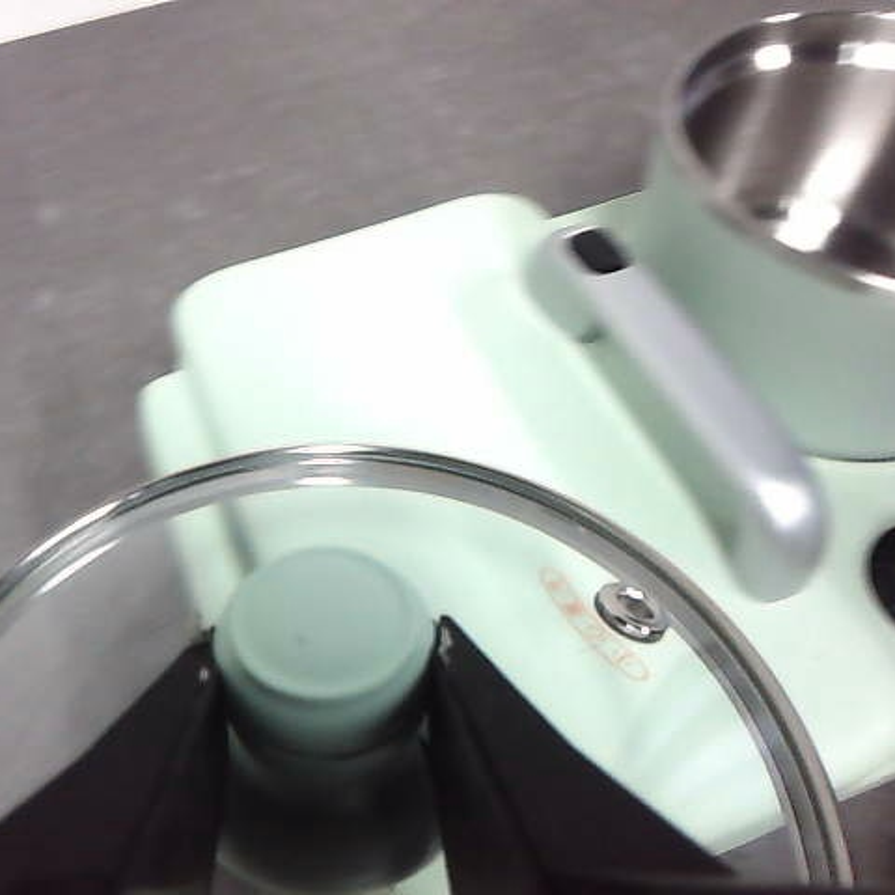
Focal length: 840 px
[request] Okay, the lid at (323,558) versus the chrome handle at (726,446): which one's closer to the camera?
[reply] The lid
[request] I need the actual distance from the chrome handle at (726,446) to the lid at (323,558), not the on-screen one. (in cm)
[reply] 17.6 cm
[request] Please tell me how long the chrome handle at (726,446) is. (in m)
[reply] 0.135 m
